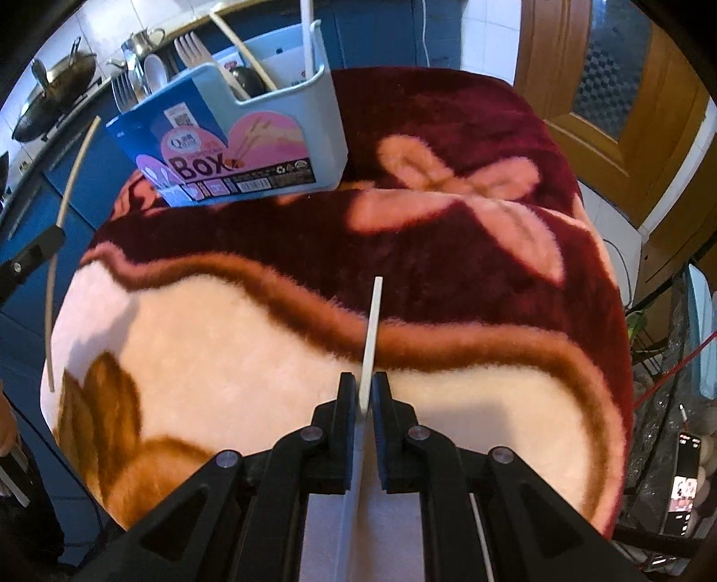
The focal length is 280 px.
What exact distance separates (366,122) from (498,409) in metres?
0.262

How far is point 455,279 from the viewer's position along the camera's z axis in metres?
0.139

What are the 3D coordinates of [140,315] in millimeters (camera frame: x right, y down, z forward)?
(-170, 4, 163)

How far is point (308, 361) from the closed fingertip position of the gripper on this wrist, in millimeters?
29

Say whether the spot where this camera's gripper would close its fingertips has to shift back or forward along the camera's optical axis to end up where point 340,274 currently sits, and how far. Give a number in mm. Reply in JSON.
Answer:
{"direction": "forward", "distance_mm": 21}

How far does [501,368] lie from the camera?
11.7 cm

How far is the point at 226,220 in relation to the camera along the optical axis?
185 millimetres

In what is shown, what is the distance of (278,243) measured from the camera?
0.166 m

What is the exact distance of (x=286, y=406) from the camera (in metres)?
0.124

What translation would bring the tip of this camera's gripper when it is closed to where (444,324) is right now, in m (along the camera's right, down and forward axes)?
(0.041, -0.030, 0.001)

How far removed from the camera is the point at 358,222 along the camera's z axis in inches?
6.43

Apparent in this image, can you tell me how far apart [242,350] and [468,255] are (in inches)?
5.32

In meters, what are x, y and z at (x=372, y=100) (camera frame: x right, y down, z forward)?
(0.015, -0.238, 0.245)

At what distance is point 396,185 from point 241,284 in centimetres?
13.9

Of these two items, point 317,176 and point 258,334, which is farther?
point 317,176

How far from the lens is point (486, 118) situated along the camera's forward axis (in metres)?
0.204

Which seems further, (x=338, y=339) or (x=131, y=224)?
(x=131, y=224)

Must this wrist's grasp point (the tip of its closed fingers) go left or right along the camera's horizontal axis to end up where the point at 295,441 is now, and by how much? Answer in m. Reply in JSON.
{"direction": "left", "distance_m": 0.020}

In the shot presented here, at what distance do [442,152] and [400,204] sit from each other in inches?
3.27

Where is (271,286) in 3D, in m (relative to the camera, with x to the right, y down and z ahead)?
(-0.050, -0.014, 0.153)

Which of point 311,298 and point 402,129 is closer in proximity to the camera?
point 311,298

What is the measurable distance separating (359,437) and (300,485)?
0.054 metres

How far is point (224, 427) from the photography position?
0.402 ft

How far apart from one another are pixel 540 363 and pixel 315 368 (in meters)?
0.113

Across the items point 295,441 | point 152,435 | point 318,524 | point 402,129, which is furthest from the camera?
point 402,129

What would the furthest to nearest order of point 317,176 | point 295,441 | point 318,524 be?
1. point 317,176
2. point 318,524
3. point 295,441

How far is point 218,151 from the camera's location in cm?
14.5
